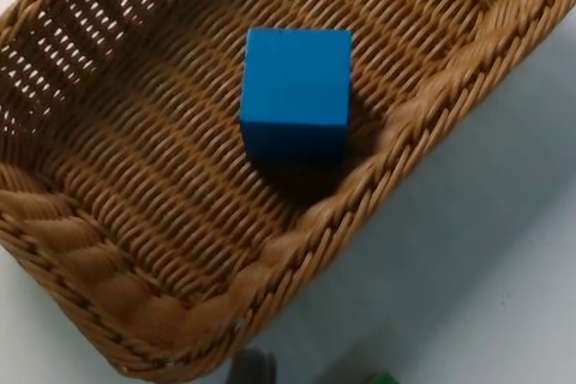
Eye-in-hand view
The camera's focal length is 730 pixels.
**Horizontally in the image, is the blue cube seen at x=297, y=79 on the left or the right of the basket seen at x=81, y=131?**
right

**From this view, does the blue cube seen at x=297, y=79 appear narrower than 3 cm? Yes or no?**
No

